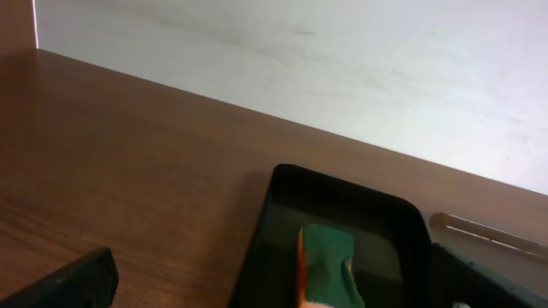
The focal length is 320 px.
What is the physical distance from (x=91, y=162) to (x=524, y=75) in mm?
693

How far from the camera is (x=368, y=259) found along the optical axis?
0.354m

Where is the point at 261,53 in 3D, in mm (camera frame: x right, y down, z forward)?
(-23, -189, 589)

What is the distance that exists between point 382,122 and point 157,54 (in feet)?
1.527

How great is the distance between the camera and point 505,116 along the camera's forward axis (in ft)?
1.891

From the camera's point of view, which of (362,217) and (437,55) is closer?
(362,217)

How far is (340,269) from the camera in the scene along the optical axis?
29.4 centimetres

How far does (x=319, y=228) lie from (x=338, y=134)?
34.2 cm

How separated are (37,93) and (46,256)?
13.37 inches

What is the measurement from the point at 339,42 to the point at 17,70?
564 mm

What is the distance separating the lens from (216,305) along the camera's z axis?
0.263 m

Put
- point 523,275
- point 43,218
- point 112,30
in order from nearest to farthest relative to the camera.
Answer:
point 43,218
point 523,275
point 112,30

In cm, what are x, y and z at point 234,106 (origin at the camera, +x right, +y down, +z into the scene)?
(-7.9, -9.5, 62.8)

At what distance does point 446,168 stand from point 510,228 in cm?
16.4

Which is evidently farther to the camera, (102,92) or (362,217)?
(102,92)

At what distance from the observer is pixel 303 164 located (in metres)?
0.499

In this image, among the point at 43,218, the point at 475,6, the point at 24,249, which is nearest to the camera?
the point at 24,249

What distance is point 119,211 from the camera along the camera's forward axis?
322 millimetres

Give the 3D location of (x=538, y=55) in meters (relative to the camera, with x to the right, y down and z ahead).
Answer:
(0.448, -0.167, 0.522)

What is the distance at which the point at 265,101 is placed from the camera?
0.633 metres

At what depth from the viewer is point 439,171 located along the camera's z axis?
1.986ft

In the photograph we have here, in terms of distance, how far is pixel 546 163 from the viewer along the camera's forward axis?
0.606m

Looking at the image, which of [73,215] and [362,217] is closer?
[73,215]
